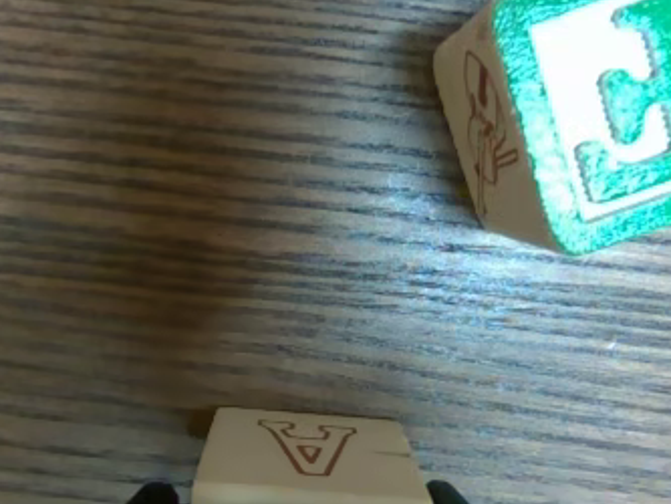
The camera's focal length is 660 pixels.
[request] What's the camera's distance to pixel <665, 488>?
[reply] approx. 112 millimetres
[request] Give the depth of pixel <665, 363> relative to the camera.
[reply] approx. 110 millimetres
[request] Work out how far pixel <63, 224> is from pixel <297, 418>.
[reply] approx. 49 millimetres
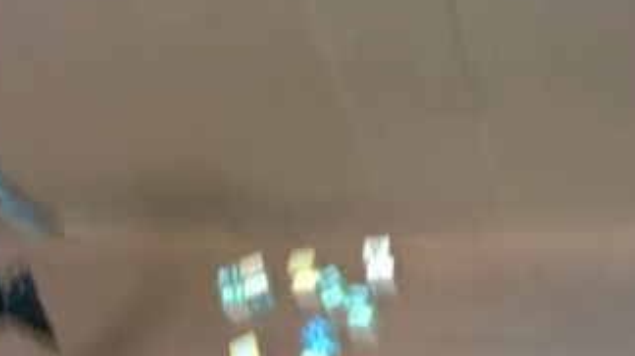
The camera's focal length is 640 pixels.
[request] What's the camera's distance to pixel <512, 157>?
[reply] approx. 667 millimetres
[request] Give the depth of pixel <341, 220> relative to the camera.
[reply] approx. 837 millimetres
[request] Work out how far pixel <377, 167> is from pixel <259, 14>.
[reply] approx. 214 millimetres
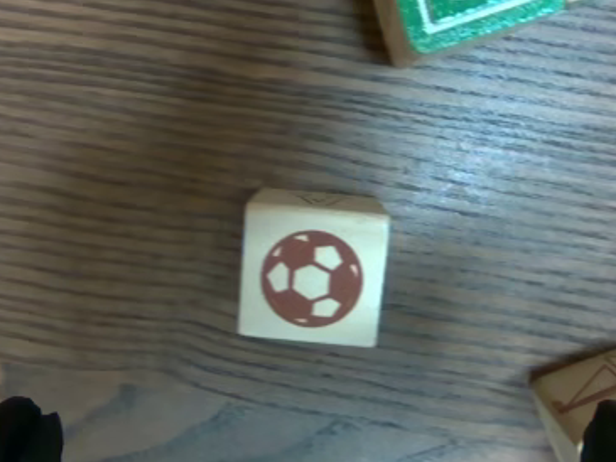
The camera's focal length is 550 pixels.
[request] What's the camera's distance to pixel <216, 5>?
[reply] approx. 135 millimetres
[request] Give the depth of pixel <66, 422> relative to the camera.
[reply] approx. 159 millimetres
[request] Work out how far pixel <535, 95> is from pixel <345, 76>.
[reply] approx. 47 millimetres
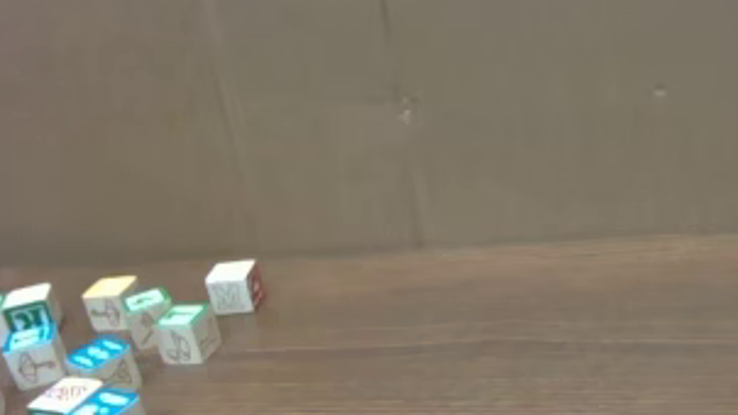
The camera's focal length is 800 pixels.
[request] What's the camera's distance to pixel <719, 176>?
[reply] approx. 567 millimetres
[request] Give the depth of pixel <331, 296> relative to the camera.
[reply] approx. 599 millimetres
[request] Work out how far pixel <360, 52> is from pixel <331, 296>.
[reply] approx. 184 millimetres
